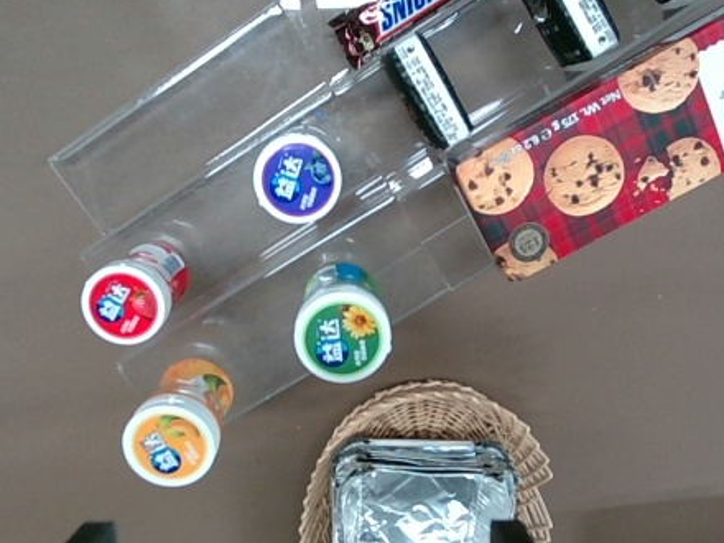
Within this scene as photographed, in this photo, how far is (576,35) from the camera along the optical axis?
38.9cm

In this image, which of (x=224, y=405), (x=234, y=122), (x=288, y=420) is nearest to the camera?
(x=224, y=405)

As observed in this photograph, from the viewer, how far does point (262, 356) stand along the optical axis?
59.3 cm

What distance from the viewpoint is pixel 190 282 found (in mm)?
571

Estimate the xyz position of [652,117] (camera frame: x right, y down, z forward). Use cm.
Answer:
(16.6, -8.8, 38.3)

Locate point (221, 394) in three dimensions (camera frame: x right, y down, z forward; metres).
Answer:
(-0.102, 0.089, 0.467)

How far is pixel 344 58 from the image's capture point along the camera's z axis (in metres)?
0.533

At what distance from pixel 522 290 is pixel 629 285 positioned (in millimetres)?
98

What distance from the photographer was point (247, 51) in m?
0.542

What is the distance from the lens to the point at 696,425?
642 millimetres

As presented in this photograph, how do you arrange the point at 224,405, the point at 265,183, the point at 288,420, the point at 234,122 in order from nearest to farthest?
1. the point at 265,183
2. the point at 224,405
3. the point at 234,122
4. the point at 288,420

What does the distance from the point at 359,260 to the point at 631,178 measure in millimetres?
249

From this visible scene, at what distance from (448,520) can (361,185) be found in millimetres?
307

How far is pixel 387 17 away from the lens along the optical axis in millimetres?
422

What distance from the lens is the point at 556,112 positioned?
1.278ft

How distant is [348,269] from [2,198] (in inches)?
13.04

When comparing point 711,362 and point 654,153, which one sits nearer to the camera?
point 654,153

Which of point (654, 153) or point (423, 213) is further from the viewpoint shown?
point (423, 213)

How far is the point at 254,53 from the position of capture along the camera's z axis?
0.542 meters

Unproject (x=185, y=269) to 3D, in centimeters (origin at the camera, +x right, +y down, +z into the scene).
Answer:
(-14.2, -0.2, 52.1)

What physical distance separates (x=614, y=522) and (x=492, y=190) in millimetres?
447

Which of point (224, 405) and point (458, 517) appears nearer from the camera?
point (224, 405)

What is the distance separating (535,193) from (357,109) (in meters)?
0.214
